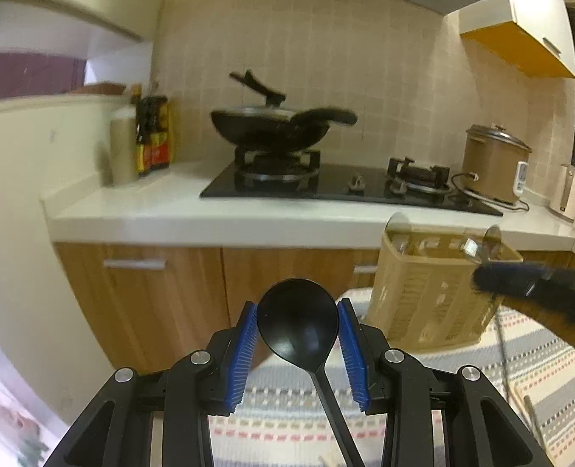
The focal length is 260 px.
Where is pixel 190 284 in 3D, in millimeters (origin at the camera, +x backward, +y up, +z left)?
(-453, -93, 180)

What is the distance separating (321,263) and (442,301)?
0.230m

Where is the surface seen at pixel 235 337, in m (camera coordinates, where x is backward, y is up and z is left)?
(-0.090, -0.038, 0.020)

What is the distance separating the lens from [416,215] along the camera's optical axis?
43.9 centimetres

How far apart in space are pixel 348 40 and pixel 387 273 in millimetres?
901

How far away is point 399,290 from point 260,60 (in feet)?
2.889

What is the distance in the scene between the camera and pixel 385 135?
2.960 feet

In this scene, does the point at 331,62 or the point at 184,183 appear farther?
the point at 331,62

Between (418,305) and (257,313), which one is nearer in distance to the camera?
(257,313)

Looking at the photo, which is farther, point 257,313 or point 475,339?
point 475,339

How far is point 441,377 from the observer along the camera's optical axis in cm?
6.4

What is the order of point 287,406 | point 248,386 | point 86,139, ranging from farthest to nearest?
point 86,139
point 248,386
point 287,406

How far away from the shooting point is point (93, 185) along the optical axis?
0.526 m

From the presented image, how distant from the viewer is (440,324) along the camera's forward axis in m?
0.261

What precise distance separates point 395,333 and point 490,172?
736 millimetres

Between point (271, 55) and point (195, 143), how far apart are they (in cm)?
42.0

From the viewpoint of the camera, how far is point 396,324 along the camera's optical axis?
10.54 inches

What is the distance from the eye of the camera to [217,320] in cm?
49.4

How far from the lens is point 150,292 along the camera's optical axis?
456mm

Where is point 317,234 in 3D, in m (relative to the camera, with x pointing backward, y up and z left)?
(-0.404, -0.002, -0.046)

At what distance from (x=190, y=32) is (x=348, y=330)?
3.481 ft

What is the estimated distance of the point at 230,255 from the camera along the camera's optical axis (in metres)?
0.433

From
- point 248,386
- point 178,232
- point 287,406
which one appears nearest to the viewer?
point 287,406
